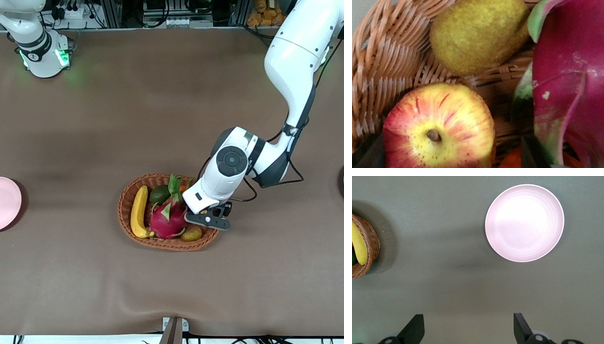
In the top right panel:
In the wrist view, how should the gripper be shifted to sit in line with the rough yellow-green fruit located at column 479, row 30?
0.016 metres right and 0.078 metres up in the gripper frame.
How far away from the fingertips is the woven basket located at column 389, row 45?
The woven basket located at column 389, row 45 is 0.079 metres away.
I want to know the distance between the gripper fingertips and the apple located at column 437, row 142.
0.023 metres.
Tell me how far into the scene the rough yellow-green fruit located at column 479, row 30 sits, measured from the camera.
0.149 metres from the camera.
